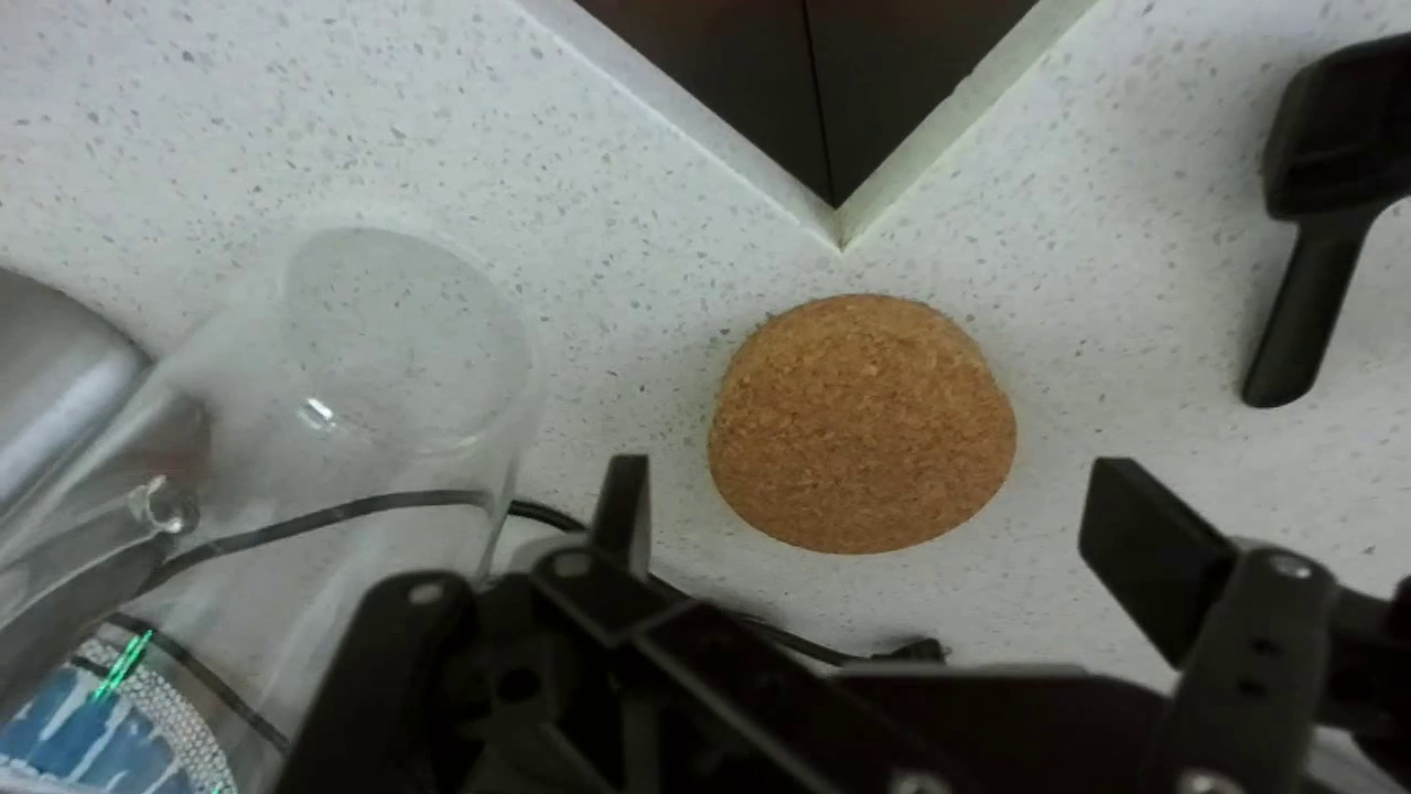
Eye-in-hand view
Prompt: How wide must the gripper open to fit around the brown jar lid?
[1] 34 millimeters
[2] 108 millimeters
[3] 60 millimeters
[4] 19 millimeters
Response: 2

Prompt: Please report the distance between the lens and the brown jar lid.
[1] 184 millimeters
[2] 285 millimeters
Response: 2

